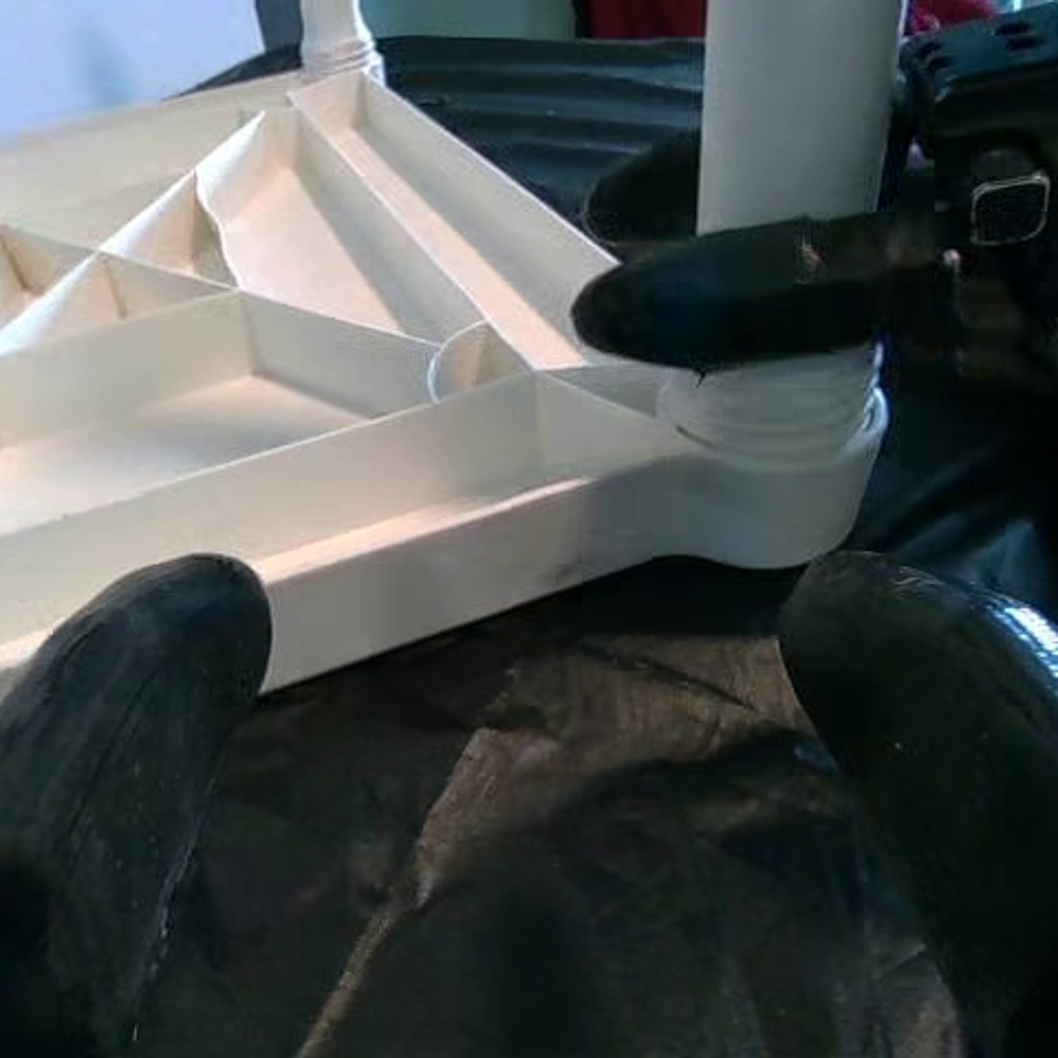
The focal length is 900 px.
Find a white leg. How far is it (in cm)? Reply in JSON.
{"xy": [340, 45], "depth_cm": 42.4}
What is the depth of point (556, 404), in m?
0.20
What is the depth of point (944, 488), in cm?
21.2
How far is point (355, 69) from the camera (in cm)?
42.5
